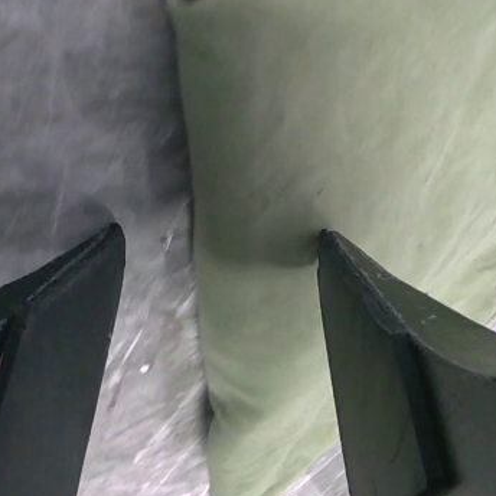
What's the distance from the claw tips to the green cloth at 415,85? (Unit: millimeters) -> 74
